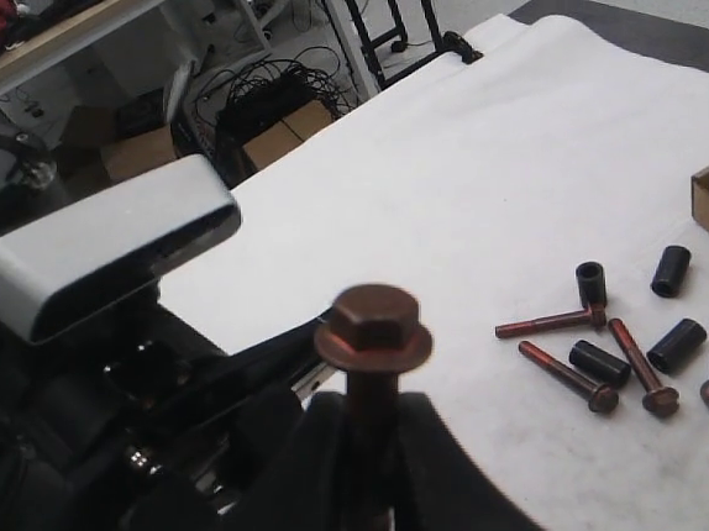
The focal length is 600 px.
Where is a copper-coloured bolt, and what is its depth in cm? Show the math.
Pixel: (603, 400)
Endpoints: (525, 356), (615, 407)
Span in pixels = sqrt((615 - 525)^2 + (407 - 356)^2) = 103 px
Real span ≈ 6.8 cm
Distance from the camera = focal length * real span / span in pixels = 600 * 6.8 / 103 = 39.6 cm
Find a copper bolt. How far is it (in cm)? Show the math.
Pixel: (592, 315)
Endpoints: (496, 328), (604, 315)
Span in pixels = sqrt((604 - 496)^2 + (328 - 315)^2) = 109 px
Real span ≈ 7.3 cm
Distance from the camera = focal length * real span / span in pixels = 600 * 7.3 / 109 = 40.2 cm
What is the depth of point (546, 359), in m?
0.40
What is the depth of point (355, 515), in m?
0.12
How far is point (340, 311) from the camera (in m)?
0.10
